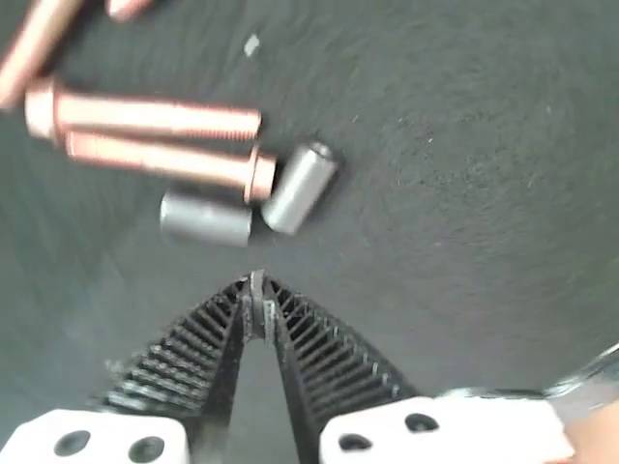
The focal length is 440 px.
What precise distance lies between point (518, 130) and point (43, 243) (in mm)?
197

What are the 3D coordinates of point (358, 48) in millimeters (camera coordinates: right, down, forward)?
(16, -61, 146)

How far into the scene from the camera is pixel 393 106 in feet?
0.516

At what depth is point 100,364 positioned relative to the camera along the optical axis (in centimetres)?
23.1

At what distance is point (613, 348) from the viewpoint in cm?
23.8

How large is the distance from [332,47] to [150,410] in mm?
120

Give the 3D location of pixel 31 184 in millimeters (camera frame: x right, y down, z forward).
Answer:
(-108, -18, 170)

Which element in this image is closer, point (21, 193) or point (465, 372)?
point (21, 193)

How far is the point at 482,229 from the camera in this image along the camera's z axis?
0.623ft

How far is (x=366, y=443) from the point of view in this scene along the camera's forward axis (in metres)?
0.075

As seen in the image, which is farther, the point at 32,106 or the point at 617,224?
the point at 617,224

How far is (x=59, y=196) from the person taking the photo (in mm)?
174

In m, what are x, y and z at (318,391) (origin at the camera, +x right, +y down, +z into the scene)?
(0.002, 0.032, 0.088)

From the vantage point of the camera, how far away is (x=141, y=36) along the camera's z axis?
14.1 centimetres

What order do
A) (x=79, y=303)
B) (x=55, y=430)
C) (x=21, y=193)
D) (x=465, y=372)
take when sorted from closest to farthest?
(x=55, y=430) → (x=21, y=193) → (x=79, y=303) → (x=465, y=372)

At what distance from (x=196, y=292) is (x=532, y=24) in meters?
0.170

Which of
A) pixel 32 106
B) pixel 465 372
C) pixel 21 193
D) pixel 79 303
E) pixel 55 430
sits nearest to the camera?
pixel 55 430

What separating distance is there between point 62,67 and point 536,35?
158 mm

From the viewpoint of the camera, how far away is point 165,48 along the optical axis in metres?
0.144

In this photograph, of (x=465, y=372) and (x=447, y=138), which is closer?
(x=447, y=138)

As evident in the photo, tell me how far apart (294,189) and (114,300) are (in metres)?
0.108

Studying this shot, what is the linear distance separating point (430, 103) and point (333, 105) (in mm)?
35

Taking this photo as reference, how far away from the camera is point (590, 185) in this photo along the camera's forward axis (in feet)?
0.586
